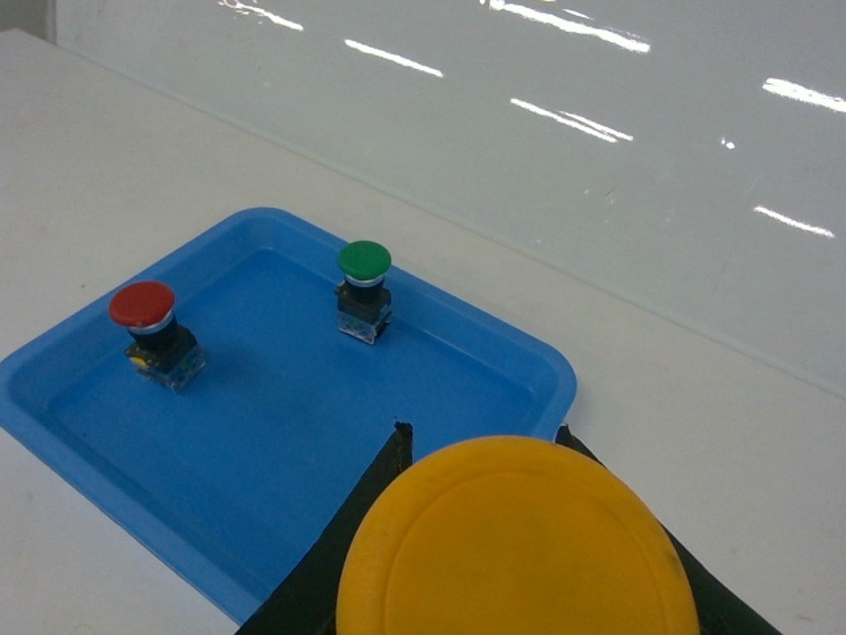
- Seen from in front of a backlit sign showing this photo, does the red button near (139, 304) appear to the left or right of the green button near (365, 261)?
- left
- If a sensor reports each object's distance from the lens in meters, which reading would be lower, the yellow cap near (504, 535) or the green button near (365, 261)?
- the yellow cap
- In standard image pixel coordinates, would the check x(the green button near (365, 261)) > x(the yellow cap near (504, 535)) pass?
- no
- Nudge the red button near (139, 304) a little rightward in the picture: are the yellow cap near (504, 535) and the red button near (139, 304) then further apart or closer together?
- closer together
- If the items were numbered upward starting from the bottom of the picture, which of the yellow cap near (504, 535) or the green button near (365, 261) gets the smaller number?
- the yellow cap
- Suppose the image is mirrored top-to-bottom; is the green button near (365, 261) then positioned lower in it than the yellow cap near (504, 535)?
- yes
